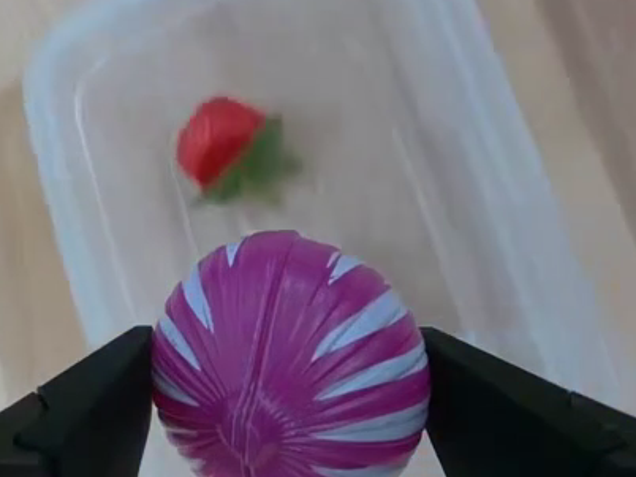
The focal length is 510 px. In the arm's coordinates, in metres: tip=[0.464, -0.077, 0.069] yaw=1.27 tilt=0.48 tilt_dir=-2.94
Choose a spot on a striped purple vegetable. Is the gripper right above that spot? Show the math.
Striped purple vegetable: pixel (291, 374)
Going straight down, the gripper lands at: (292, 355)
Error right in the image ≈ 0.004 m
Error up in the image ≈ 0.000 m
Image right, in the arm's axes = (cos(yaw), sin(yaw)) = (cos(1.27), sin(1.27)) = (0.296, 0.955)
Image up, in the arm's axes = (-sin(yaw), cos(yaw)) = (-0.955, 0.296)
Move = error right * image right + error up * image up = 0.004 * (0.296, 0.955) + 0.000 * (-0.955, 0.296) = (0.001, 0.004) m
Goal = tip + move = (0.464, -0.077) + (0.001, 0.004) = (0.465, -0.073) m
Length of the move = sqrt(0.001^2 + 0.004^2) = 0.004 m
Lined up (within 0.02 m)? 0.004 < 0.02, so yes
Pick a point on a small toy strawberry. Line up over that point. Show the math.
Small toy strawberry: pixel (234, 159)
Going straight down, the gripper lands at: (292, 355)
Error right in the image ≈ -0.025 m
Error up in the image ≈ 0.058 m
Image right, in the arm's axes = (cos(yaw), sin(yaw)) = (cos(1.27), sin(1.27)) = (0.296, 0.955)
Image up, in the arm's axes = (-sin(yaw), cos(yaw)) = (-0.955, 0.296)
Move = error right * image right + error up * image up = -0.025 * (0.296, 0.955) + 0.058 * (-0.955, 0.296) = (-0.063, -0.007) m
Goal = tip + move = (0.464, -0.077) + (-0.063, -0.007) = (0.401, -0.084) m
Length of the move = sqrt((-0.063)^2 + (-0.007)^2) = 0.063 m
Lined up before the move (within 0.02 m)? 0.063 >= 0.02, so no
